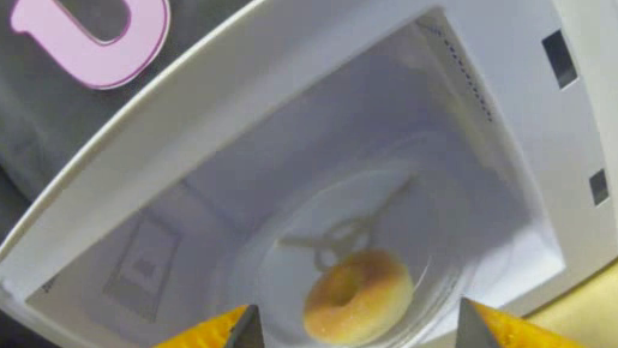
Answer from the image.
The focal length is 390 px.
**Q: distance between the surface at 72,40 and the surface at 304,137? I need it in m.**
Just about 0.431 m.

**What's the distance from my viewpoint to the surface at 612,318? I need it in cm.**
Roughly 16.5 cm.

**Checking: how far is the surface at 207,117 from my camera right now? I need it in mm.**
Roughly 119 mm.

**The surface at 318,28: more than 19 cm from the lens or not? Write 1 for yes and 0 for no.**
0

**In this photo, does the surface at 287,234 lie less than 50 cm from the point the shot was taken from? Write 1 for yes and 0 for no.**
1

